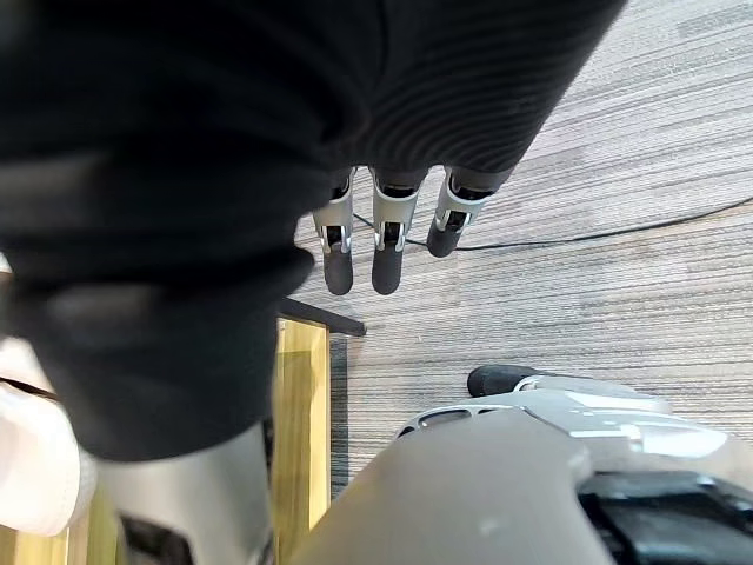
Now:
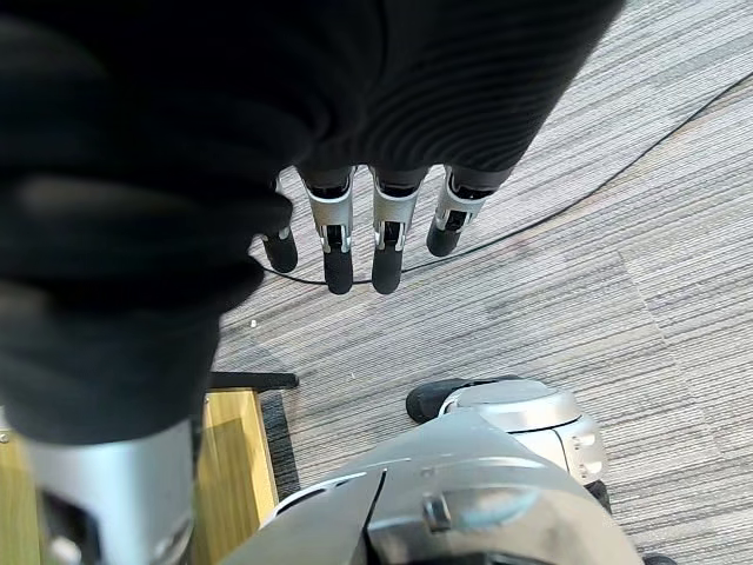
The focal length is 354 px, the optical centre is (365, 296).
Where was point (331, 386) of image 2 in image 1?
[396, 344]
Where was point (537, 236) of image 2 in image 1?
[661, 237]
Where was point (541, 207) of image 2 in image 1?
[676, 207]
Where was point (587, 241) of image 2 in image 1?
[719, 256]
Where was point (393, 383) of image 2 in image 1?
[459, 355]
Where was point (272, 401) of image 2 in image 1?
[337, 344]
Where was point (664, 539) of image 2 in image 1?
out of view
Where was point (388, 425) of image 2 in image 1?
[445, 394]
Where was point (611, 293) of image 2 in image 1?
[730, 318]
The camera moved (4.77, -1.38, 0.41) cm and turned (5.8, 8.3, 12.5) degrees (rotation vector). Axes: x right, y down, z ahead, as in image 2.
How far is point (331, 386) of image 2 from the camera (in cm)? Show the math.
Match in image 1: (396, 344)
Lens distortion: small
With the camera's turn undone = (396, 344) rotated by (-5.8, -8.3, -12.5) degrees = (359, 378)
Parallax in x = 359 - 331 = 28 px
Pixels from centre = 359 - 365 = -6 px
Depth = (focal length * move right - pixels from centre * move ahead) / parallax = (354 * 4.77 - (-6) * 0.41) / 28 = (1688.58 - (-2.46)) / 28 = 1691.04 / 28 = 60.4 cm
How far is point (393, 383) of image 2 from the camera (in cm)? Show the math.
Match in image 1: (459, 355)
Lens distortion: small
With the camera's turn undone = (459, 355) rotated by (-5.8, -8.3, -12.5) degrees = (422, 374)
Parallax in x = 422 - 393 = 29 px
Pixels from centre = 422 - 365 = 57 px
Depth = (focal length * move right - pixels from centre * move ahead) / parallax = (354 * 4.77 - 57 * 0.41) / 29 = (1688.58 - 23.37) / 29 = 1665.21 / 29 = 57.4 cm
